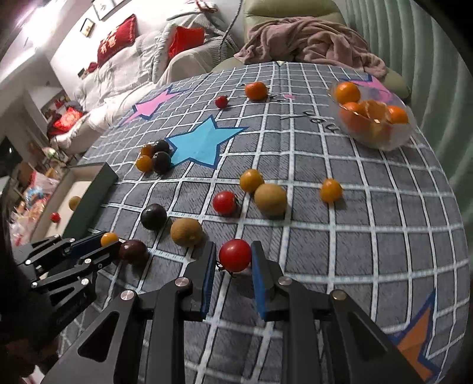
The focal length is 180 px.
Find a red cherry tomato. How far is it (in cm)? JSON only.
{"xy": [235, 255], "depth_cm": 10.9}
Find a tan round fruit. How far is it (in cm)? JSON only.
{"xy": [186, 232], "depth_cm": 14.2}
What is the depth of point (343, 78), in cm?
29.6
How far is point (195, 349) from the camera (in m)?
0.100
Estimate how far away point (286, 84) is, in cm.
30.3
